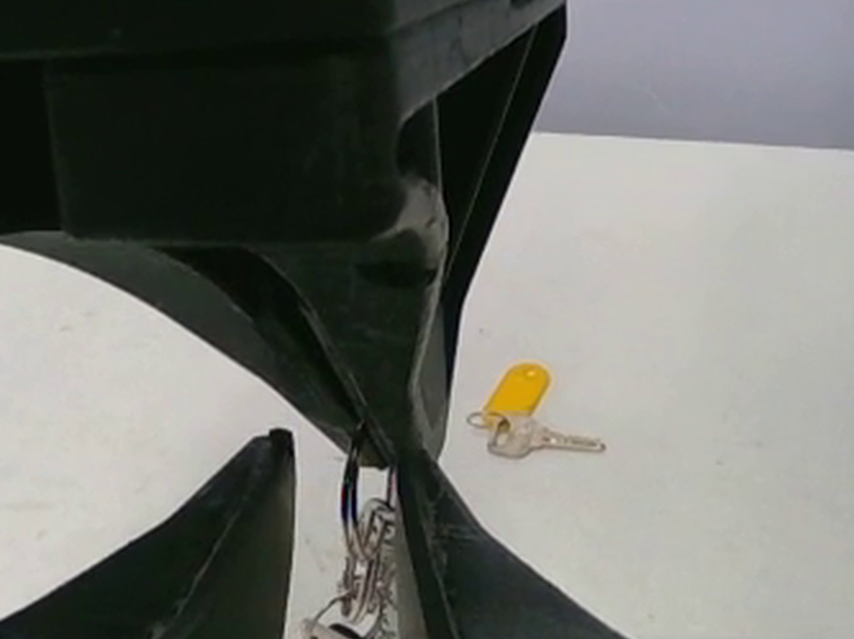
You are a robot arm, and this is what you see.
required lateral move for the yellow-capped key near <521, 386>: right
remaining gripper advance to the yellow-capped key near <521, 386> (inches): 8.7
